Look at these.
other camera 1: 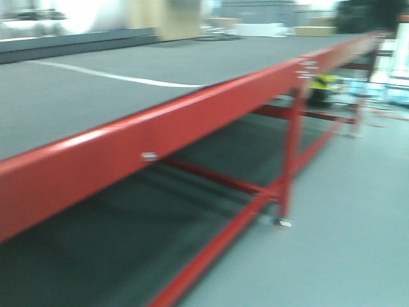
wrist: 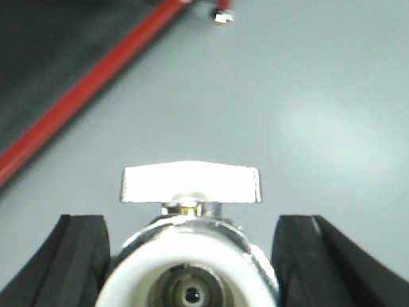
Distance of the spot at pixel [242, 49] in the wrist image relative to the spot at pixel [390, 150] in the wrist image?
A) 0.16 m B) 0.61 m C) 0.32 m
B) 0.61 m
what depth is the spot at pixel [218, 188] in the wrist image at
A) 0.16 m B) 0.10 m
A) 0.16 m
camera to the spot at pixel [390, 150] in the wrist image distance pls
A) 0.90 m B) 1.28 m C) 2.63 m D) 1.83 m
B) 1.28 m
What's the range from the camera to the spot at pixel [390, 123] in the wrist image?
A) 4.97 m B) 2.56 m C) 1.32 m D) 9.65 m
C) 1.32 m
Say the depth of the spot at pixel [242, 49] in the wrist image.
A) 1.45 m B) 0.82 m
A) 1.45 m
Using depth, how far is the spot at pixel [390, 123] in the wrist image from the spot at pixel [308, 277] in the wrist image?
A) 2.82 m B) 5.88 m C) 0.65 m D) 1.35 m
D) 1.35 m
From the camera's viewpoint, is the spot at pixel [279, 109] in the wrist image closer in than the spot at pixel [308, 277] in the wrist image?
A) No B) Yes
A) No
